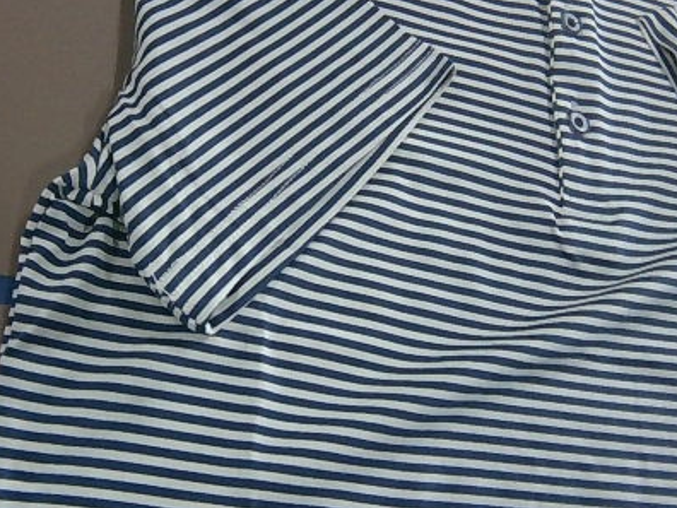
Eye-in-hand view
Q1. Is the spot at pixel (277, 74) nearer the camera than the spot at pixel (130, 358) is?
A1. No

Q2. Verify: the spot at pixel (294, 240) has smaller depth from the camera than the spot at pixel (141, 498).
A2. No

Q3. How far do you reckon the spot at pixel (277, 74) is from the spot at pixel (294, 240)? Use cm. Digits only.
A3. 7.0

